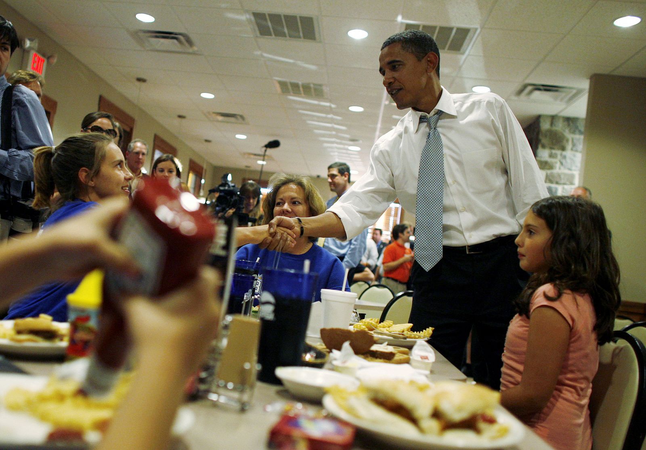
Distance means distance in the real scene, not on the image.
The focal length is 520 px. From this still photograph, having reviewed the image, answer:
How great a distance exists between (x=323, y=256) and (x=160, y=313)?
6.20ft

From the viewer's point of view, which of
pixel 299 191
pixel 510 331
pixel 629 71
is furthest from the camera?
pixel 629 71

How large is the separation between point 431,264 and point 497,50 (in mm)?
3527

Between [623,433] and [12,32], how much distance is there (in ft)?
8.16

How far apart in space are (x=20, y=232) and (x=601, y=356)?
234 cm

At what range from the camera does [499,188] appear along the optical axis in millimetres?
1850

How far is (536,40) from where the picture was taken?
4.34 metres

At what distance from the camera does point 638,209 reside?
490 centimetres

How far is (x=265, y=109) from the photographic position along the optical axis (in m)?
7.37

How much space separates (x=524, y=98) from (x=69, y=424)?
6054mm

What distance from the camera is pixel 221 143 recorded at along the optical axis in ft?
33.8

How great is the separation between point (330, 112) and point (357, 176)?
530cm

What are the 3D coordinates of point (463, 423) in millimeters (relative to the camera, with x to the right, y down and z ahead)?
(151, 214, 561)

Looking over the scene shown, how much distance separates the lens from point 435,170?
1.84 meters

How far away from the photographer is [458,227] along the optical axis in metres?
1.79

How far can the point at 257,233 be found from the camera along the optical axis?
1.59m

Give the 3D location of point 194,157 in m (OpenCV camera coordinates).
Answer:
(-2.83, -1.49, 11.47)

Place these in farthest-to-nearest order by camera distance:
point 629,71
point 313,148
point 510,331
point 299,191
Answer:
point 313,148
point 629,71
point 299,191
point 510,331

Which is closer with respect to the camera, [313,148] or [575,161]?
[575,161]

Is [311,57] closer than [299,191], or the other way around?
[299,191]

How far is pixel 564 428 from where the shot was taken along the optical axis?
1190mm

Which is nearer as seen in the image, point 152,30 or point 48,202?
point 48,202

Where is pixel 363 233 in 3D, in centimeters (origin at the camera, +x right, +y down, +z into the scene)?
(35, 7, 451)
